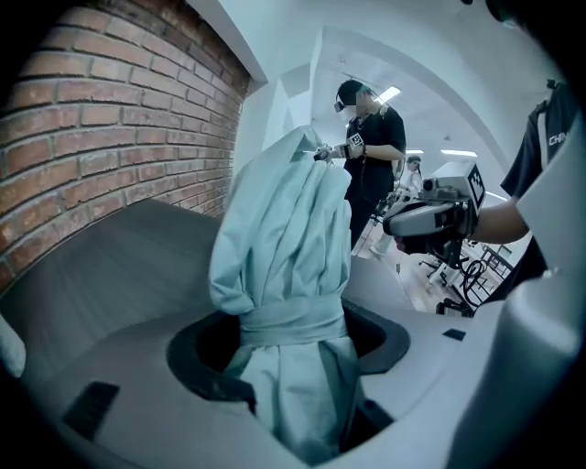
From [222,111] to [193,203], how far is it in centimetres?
51.8

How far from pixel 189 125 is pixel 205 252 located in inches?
22.06

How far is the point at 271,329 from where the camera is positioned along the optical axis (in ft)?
0.203

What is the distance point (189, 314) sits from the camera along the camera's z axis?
132 millimetres

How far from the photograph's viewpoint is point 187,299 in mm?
147

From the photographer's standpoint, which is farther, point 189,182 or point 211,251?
point 189,182

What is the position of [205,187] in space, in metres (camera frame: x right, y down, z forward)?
(-0.480, -0.246, 0.663)

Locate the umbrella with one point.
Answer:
(286, 267)

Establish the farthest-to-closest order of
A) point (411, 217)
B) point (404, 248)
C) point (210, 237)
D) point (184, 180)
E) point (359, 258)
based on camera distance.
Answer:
1. point (184, 180)
2. point (359, 258)
3. point (210, 237)
4. point (404, 248)
5. point (411, 217)

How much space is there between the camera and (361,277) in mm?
279

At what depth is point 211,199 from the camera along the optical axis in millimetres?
747

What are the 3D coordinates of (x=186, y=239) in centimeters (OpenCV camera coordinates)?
(-22.2, 1.6, 24.5)

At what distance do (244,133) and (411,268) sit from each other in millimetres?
2803

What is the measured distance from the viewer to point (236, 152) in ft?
2.701

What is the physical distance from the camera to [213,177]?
0.705m

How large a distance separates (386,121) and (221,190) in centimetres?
108.4

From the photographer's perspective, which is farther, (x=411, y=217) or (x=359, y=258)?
(x=359, y=258)

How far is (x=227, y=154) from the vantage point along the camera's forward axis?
760 mm
